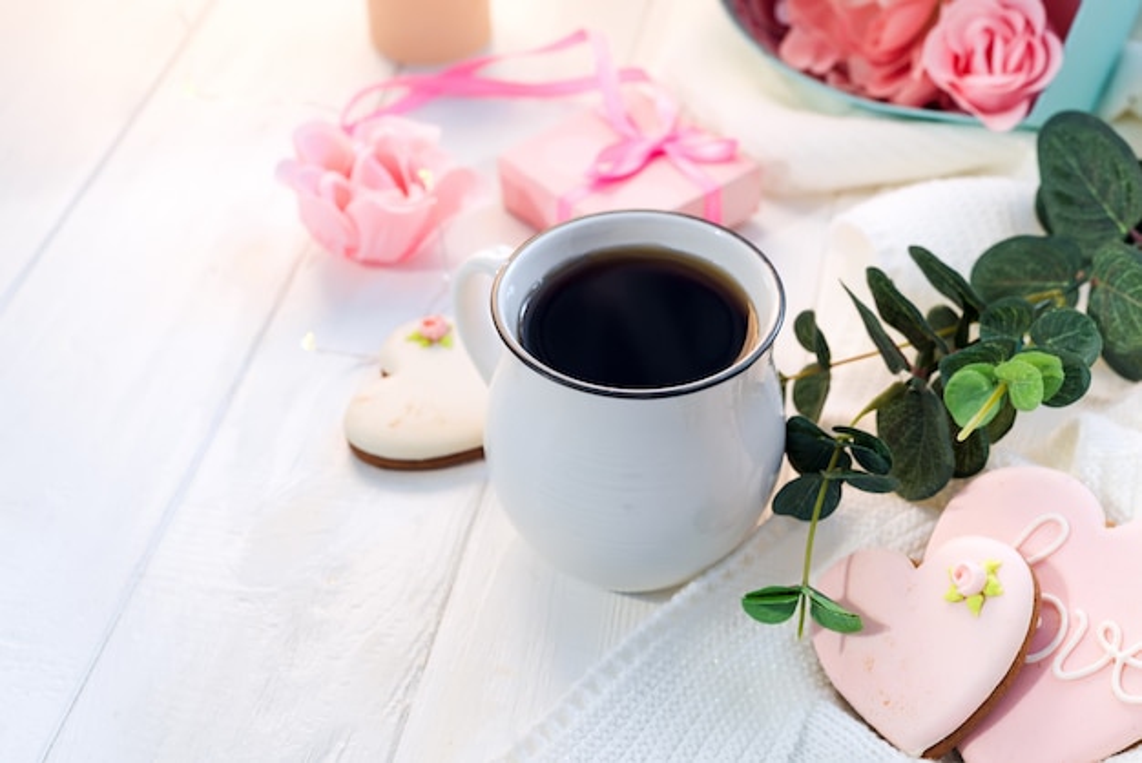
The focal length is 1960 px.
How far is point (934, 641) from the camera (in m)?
0.528
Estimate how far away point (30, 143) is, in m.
0.730
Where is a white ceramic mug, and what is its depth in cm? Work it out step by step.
Position in the image: (624, 440)
Edges: (559, 225), (686, 579)
Size in the image = √((686 - 559)² + (579 - 225)²) = 376 px
True size ≈ 10.3 cm
Distance = focal length · true size / size in the image = 1960 · 10.3 / 376 = 53.7 cm
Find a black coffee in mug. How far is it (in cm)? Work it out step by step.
Position in the image: (637, 318)
Edges: (520, 320), (754, 320)
Size in the image = 754 - 520 = 234 px
True size ≈ 6.5 cm
Distance = focal length · true size / size in the image = 1960 · 6.5 / 234 = 54.4 cm
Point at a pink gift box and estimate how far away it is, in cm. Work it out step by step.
Position in the image: (644, 188)
Edges: (498, 168), (759, 187)
Size in the image = √((759 - 498)² + (187 - 168)²) = 262 px
True size ≈ 9.1 cm
Distance = focal length · true size / size in the image = 1960 · 9.1 / 262 = 68.1 cm
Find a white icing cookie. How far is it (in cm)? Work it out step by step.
Position in the image: (420, 402)
Edges: (391, 468), (451, 324)
Size in the image = √((451 - 391)² + (468 - 324)²) = 156 px
True size ≈ 4.9 cm
Distance = focal length · true size / size in the image = 1960 · 4.9 / 156 = 61.6 cm
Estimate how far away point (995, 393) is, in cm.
53.8
